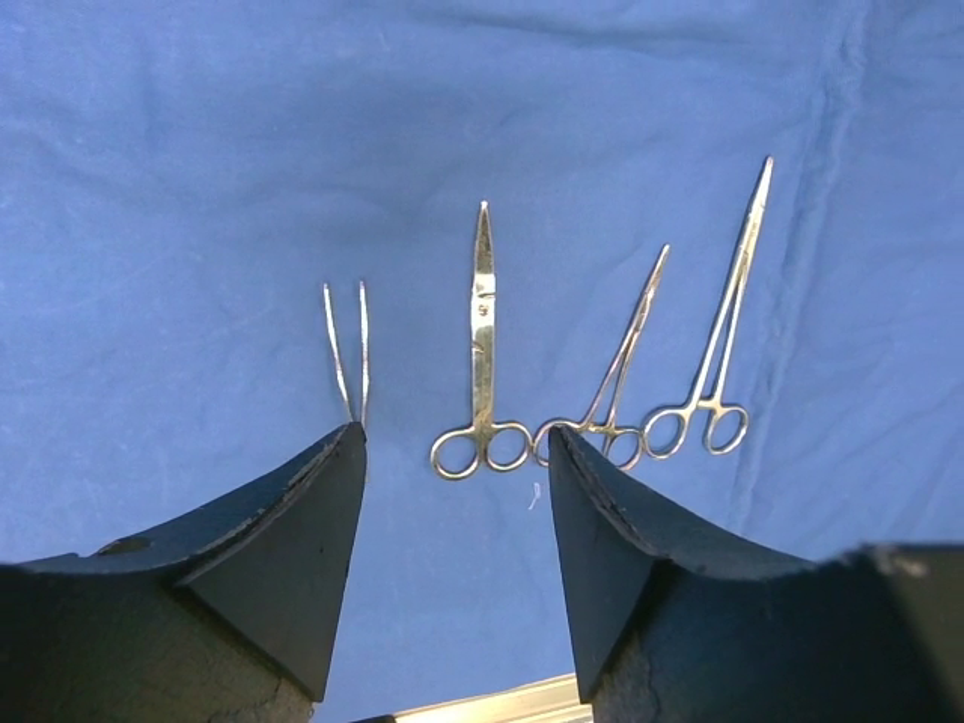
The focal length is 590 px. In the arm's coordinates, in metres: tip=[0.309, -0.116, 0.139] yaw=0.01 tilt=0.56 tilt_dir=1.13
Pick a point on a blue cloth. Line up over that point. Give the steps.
Blue cloth: pixel (213, 158)
Going straight down, the gripper lands at: (397, 304)
Offset right in the image: about -0.066 m
Offset up in the image: about 0.062 m
Image right, in the arm's axes = (cos(yaw), sin(yaw)) = (cos(0.01), sin(0.01)) = (1.000, 0.010)
Image up, in the arm's axes = (-sin(yaw), cos(yaw)) = (-0.010, 1.000)
Move = offset right * image right + offset up * image up = -0.066 * (1.000, 0.010) + 0.062 * (-0.010, 1.000) = (-0.067, 0.061) m
Target = tip + move = (0.309, -0.116) + (-0.067, 0.061) = (0.242, -0.055) m
Distance to move = sqrt((-0.067)^2 + 0.061^2) = 0.091 m
Lined up to begin with (within 0.02 m)? 0.091 >= 0.02, so no
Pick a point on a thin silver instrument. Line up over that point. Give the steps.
Thin silver instrument: pixel (731, 305)
Going straight down, the gripper lands at: (397, 304)
Offset right in the image: about 0.170 m
Offset up in the image: about -0.011 m
Image right, in the arm's axes = (cos(yaw), sin(yaw)) = (cos(0.01), sin(0.01)) = (1.000, 0.010)
Image up, in the arm's axes = (-sin(yaw), cos(yaw)) = (-0.010, 1.000)
Move = offset right * image right + offset up * image up = 0.170 * (1.000, 0.010) + (-0.011) * (-0.010, 1.000) = (0.170, -0.009) m
Target = tip + move = (0.309, -0.116) + (0.170, -0.009) = (0.479, -0.125) m
Distance to move = sqrt(0.170^2 + (-0.009)^2) = 0.170 m
Lined up to begin with (within 0.02 m)? 0.170 >= 0.02, so no
